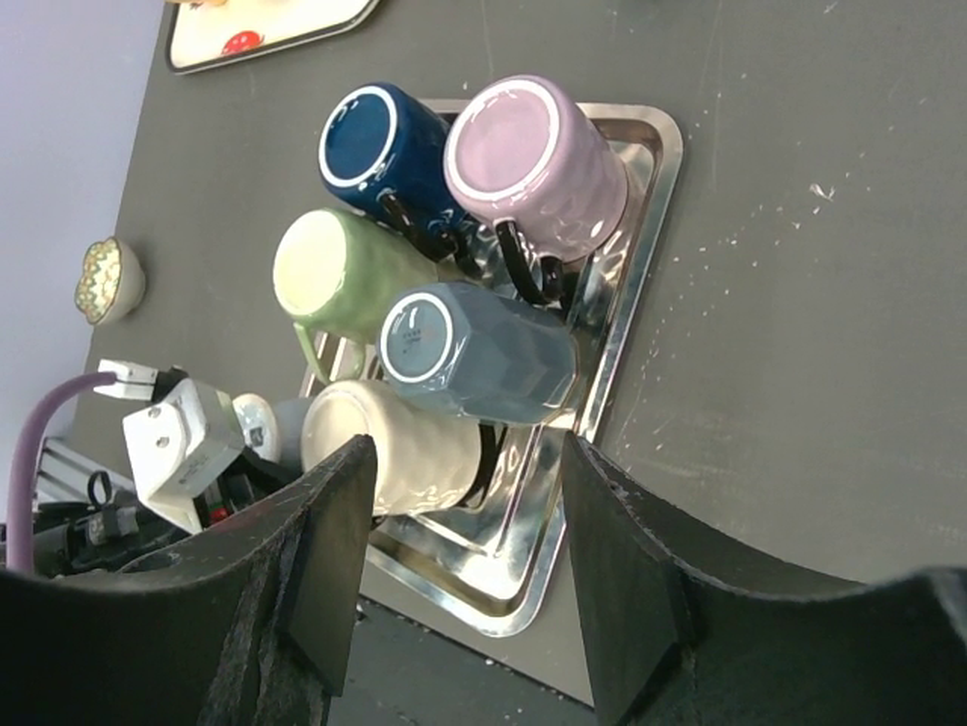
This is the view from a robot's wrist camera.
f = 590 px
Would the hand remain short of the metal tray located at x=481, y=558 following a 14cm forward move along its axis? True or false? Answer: False
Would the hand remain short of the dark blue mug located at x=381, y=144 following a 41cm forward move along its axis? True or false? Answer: False
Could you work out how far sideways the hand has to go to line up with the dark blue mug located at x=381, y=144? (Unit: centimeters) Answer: Left by 6.1cm
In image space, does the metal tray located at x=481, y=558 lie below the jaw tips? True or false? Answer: True
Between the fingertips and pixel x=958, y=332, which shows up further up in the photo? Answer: Pixel x=958, y=332
